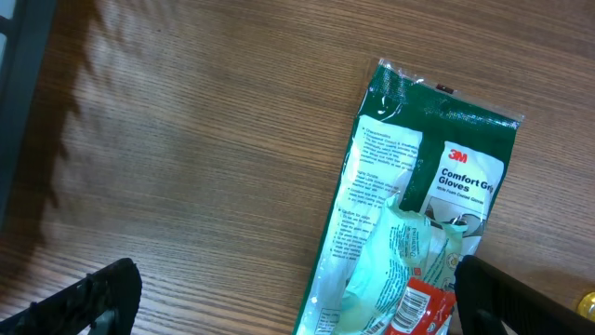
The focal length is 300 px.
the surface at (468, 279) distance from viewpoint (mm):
86
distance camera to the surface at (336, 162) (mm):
251
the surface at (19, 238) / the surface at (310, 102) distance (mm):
257
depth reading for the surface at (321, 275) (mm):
237
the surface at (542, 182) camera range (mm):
264
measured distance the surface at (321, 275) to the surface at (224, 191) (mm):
102
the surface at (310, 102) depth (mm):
248
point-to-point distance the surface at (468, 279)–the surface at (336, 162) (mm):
170
